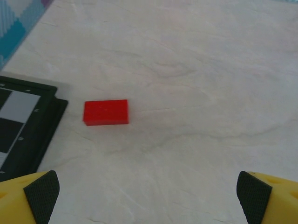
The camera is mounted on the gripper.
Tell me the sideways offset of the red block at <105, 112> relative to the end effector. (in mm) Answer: left: 58
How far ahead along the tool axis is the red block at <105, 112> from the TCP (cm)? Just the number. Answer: 17
